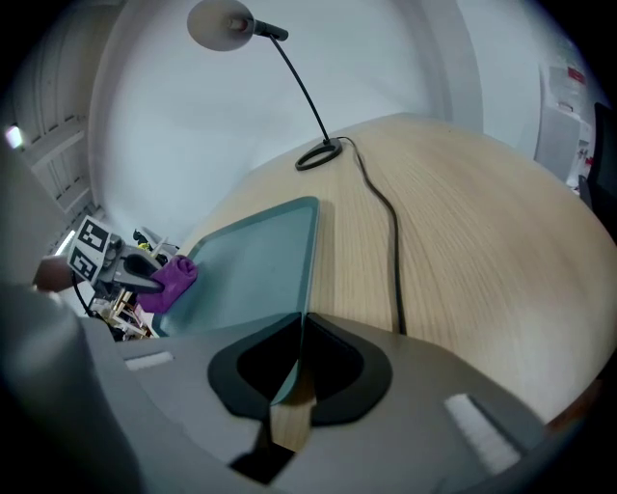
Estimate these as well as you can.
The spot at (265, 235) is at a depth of 8 inches.
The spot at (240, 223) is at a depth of 11 inches.
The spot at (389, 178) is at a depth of 7 inches.
